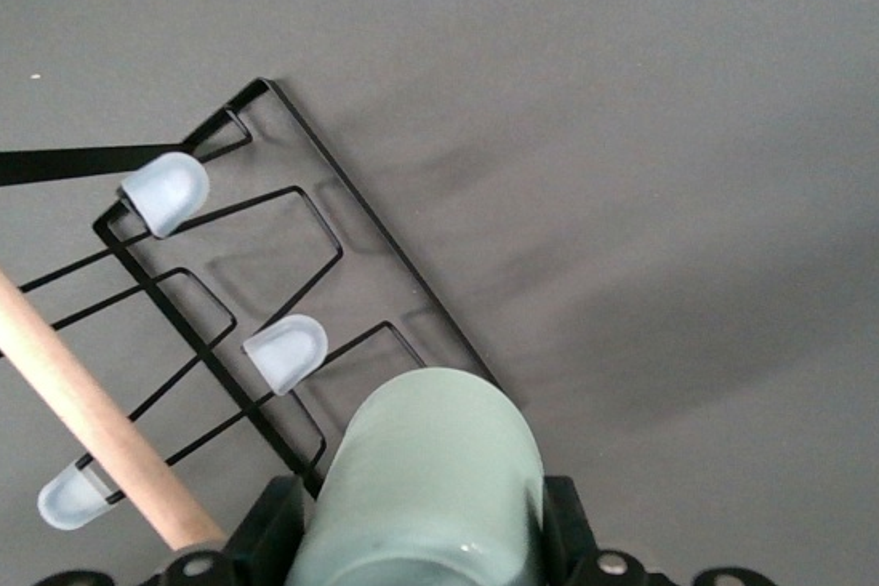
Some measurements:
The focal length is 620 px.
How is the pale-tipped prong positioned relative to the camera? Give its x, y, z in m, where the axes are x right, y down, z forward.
[-0.051, 0.018, 0.197]
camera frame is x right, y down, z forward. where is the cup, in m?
[-0.006, 0.042, 0.126]
